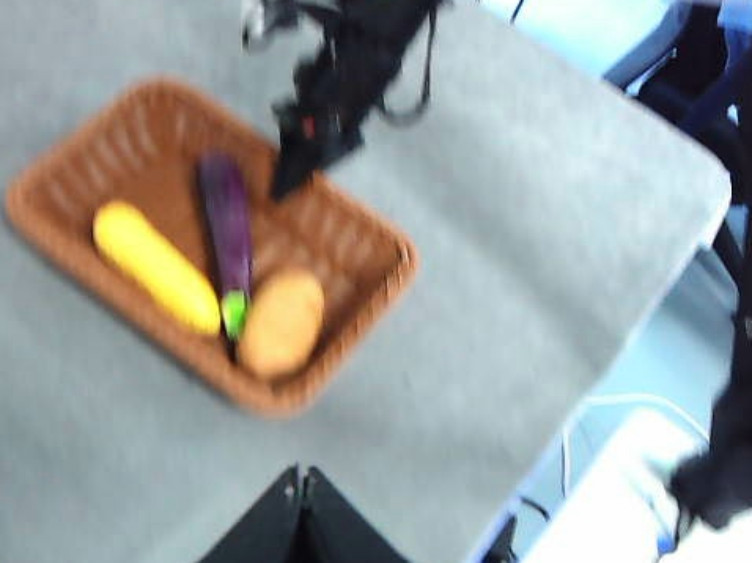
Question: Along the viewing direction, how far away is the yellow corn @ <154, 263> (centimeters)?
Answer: Roughly 58 centimeters from the viewpoint.

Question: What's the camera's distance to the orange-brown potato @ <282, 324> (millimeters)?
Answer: 558 millimeters from the camera.

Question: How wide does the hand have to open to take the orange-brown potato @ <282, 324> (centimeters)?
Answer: Best guess: 6 centimeters.

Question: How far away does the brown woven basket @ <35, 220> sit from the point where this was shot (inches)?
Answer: That's 22 inches.

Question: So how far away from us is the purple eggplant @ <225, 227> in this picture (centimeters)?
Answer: Somewhere near 62 centimeters.

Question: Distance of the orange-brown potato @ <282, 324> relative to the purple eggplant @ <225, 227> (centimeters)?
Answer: About 12 centimeters, straight-line.

